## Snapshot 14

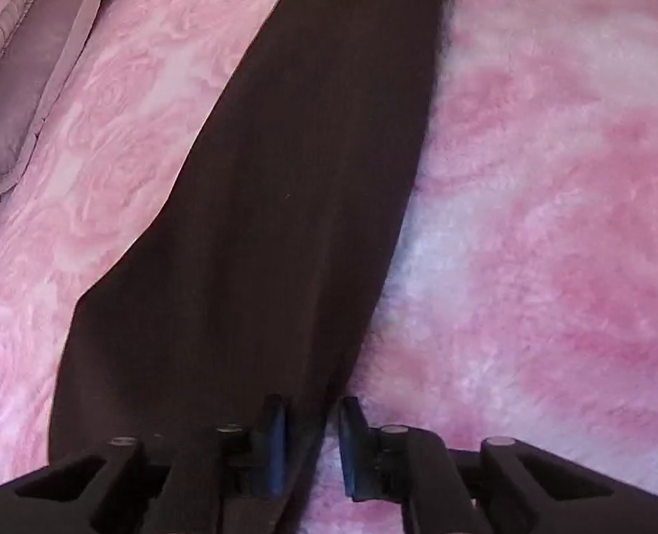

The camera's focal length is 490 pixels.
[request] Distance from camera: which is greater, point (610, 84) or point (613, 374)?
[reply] Point (610, 84).
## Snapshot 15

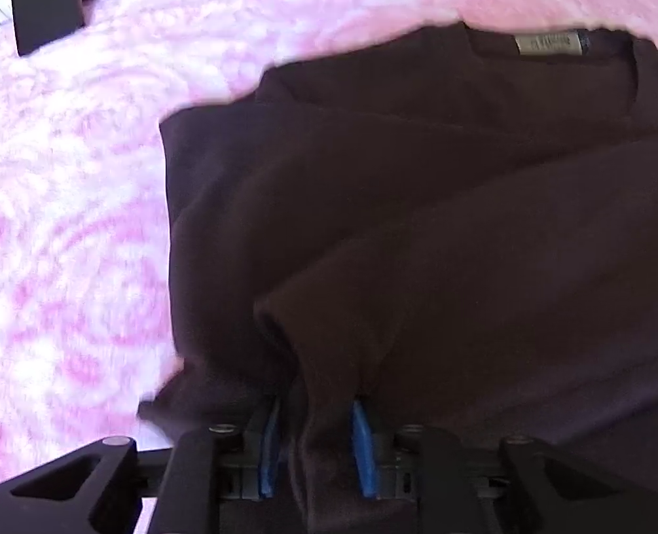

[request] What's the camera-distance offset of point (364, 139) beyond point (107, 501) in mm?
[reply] Approximately 154mm.
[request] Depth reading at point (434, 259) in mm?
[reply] Approximately 180mm.
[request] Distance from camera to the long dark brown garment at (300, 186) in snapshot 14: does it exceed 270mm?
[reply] No.
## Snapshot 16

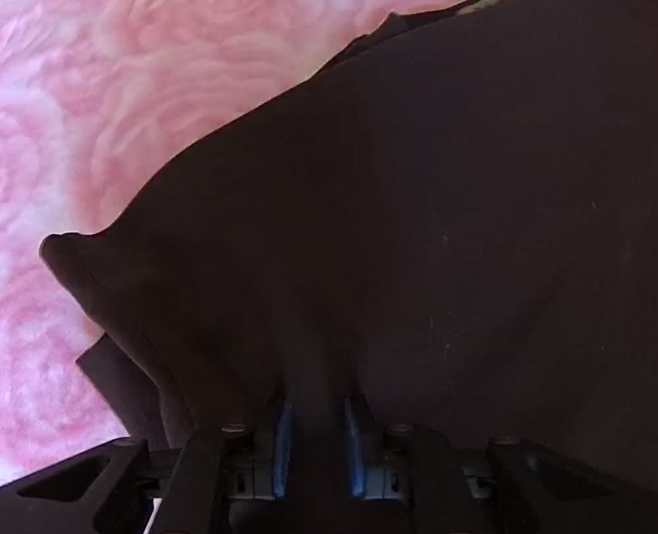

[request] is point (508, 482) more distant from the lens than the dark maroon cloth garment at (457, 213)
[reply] No.
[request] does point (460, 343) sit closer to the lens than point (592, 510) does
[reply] No.
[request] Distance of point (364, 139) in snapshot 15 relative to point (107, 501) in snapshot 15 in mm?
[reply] Approximately 191mm.
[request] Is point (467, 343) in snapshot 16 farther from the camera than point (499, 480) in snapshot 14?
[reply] Yes.
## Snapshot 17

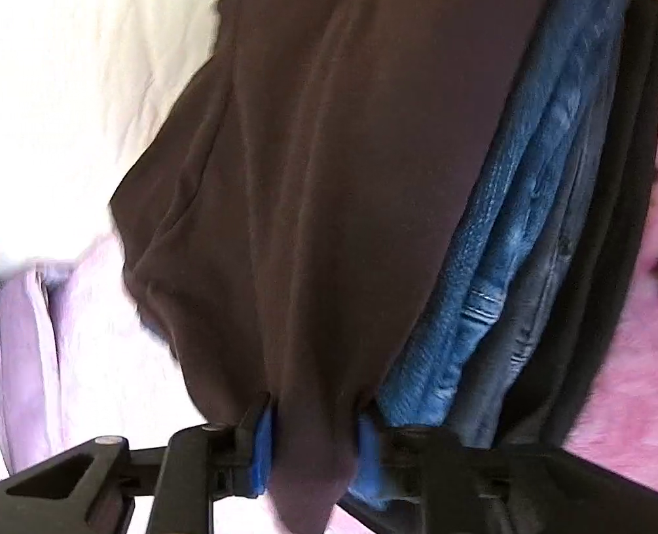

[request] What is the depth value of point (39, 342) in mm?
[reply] Approximately 651mm.
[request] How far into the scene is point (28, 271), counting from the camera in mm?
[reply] Approximately 639mm.
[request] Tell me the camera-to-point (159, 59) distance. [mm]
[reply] Approximately 446mm.
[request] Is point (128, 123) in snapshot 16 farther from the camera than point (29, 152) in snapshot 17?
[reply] No.
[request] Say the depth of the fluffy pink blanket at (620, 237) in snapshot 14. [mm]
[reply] Approximately 127mm.
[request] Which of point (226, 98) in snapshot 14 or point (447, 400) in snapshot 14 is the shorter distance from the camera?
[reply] Point (447, 400) in snapshot 14.
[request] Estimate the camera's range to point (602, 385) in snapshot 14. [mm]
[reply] Approximately 112mm.
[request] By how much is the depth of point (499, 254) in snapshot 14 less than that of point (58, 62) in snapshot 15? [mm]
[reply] 183mm.
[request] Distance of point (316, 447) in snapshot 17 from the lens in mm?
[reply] Approximately 137mm.
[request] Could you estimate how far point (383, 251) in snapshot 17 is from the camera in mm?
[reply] Approximately 139mm.
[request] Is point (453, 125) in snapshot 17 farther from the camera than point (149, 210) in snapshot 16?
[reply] No.
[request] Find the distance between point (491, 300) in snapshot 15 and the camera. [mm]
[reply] Approximately 171mm.
